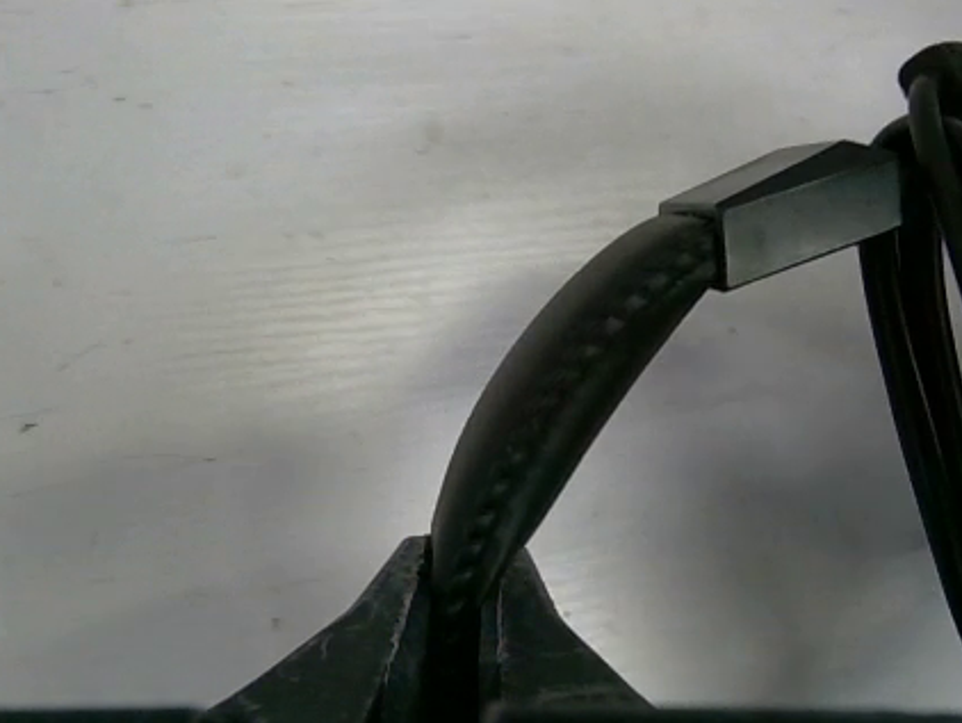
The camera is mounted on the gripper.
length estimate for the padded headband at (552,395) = 6 cm.
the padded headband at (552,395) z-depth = 11 cm.
